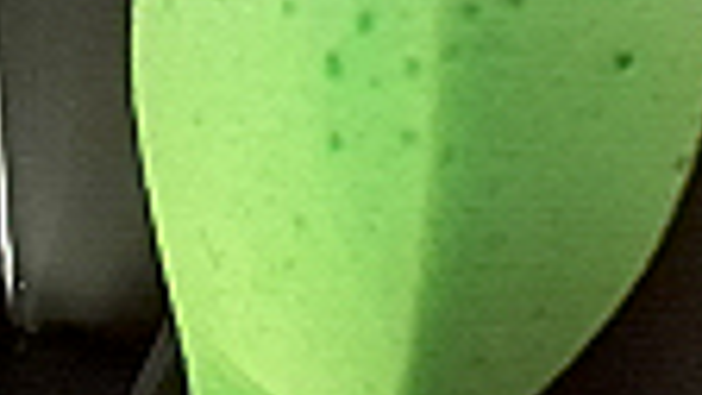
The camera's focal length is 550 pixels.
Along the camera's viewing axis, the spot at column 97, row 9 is 27.7 centimeters out.
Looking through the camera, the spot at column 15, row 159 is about 34.1 centimeters away.
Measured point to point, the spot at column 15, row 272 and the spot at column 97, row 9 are 19.1 centimeters apart.
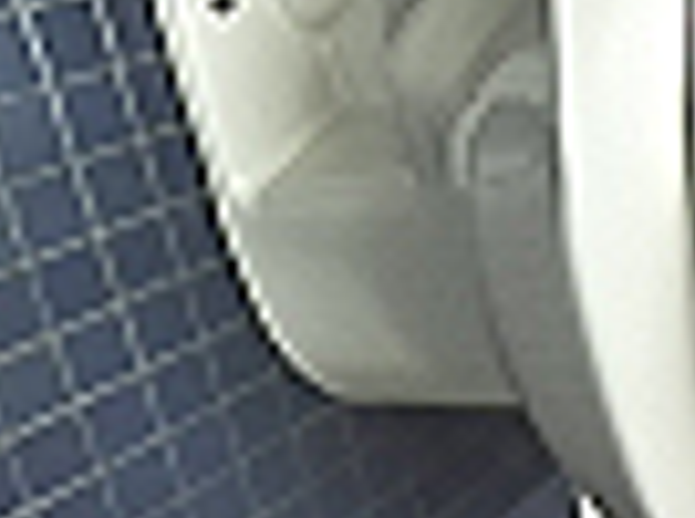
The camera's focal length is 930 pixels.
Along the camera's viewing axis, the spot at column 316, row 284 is 64.4 centimeters out.
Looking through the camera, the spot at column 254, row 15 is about 65.4 centimeters away.
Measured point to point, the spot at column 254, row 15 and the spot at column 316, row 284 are 19.4 centimeters apart.
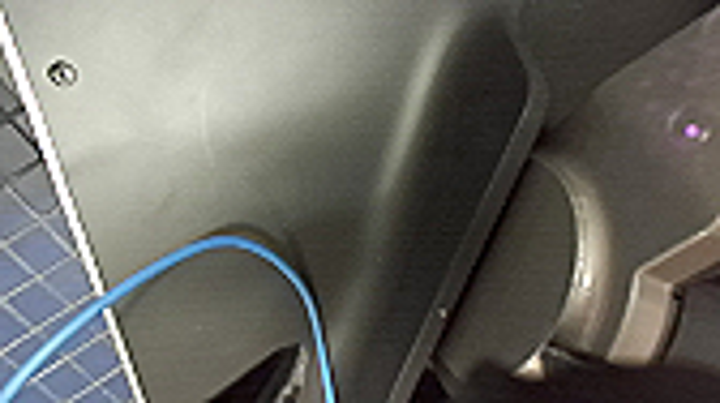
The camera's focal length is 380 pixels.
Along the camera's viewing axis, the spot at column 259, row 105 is 16.9 centimeters out.
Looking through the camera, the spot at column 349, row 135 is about 18.1 centimeters away.
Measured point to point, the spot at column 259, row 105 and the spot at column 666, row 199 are 15.3 centimeters apart.
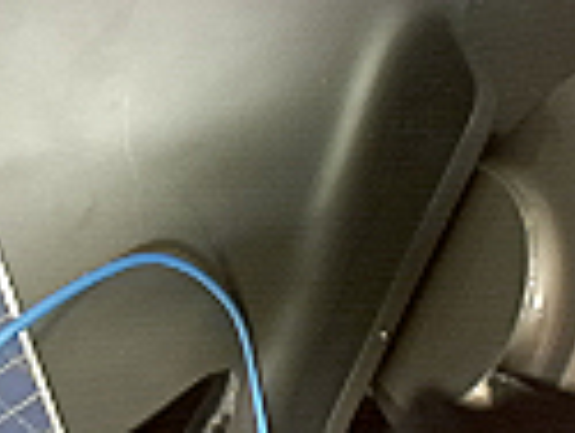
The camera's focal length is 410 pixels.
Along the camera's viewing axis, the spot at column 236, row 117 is 17.5 centimeters out.
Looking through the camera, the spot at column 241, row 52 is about 16.9 centimeters away.
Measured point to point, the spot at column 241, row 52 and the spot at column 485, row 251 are 12.1 centimeters apart.
